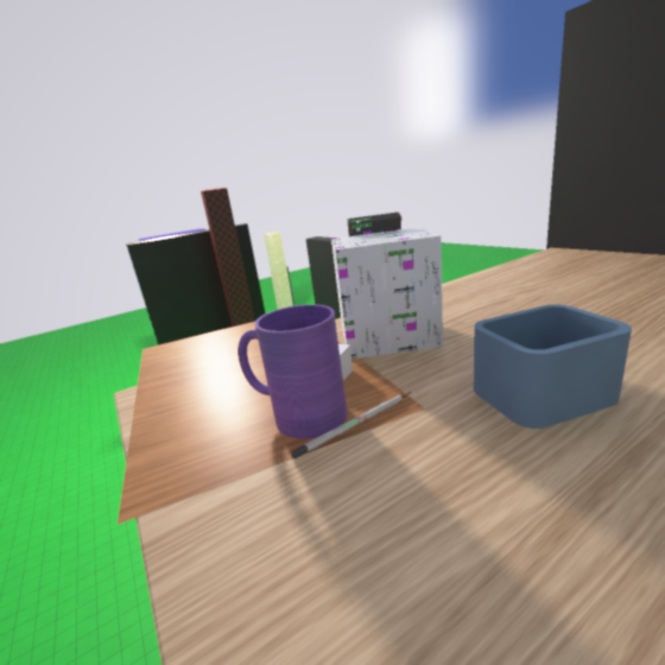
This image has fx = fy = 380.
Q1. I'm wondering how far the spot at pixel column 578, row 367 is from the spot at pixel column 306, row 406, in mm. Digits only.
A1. 233

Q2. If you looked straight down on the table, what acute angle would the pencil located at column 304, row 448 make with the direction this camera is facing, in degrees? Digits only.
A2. 58

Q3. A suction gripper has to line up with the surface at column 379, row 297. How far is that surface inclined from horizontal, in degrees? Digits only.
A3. 90

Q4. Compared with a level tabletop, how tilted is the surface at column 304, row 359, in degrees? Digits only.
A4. 90

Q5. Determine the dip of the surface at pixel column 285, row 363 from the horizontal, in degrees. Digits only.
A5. 90

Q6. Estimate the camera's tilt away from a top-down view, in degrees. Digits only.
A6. 69

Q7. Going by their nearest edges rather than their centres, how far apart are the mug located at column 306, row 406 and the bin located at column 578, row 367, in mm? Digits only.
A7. 133

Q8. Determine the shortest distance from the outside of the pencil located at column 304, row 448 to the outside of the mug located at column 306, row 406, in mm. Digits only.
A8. 4

